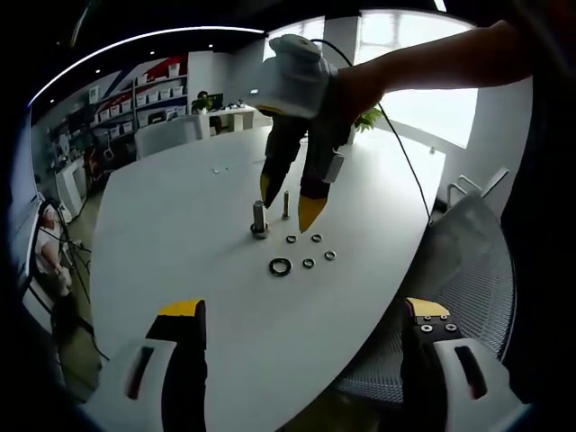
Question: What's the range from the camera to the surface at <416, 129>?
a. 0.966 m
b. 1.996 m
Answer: b

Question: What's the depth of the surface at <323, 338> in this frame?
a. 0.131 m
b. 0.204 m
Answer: b

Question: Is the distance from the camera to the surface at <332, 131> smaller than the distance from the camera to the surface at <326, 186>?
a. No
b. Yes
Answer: b

